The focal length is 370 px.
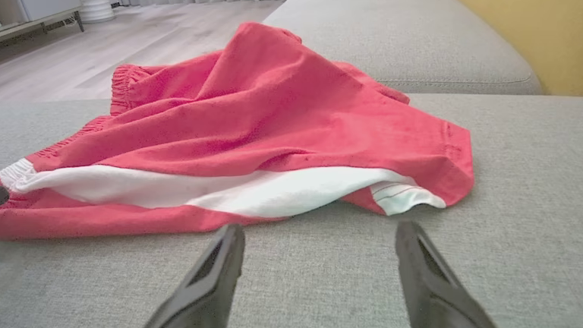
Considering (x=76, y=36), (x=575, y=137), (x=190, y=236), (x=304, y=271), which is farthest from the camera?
(x=76, y=36)

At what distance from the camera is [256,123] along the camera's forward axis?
0.850 feet

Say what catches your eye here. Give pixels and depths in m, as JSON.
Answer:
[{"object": "garment", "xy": [253, 121], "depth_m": 0.258}]

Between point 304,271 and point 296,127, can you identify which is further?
point 296,127

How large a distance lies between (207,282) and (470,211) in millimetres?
184

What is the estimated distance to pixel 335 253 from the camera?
0.197m

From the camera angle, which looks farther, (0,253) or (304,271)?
(0,253)

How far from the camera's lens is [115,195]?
0.226m

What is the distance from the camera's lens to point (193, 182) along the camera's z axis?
224 millimetres

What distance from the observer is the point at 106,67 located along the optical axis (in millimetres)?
2003

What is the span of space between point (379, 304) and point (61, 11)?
314.5cm

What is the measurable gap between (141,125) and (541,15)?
0.698 metres

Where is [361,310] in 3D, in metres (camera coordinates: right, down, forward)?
(0.033, 0.069, 0.167)

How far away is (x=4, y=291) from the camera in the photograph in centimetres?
19.7

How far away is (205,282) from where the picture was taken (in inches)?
3.27

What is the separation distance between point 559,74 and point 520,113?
1.020ft

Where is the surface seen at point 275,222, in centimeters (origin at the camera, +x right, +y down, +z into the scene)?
(-0.9, 3.5, 21.9)

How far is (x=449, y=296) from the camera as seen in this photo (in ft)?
0.244
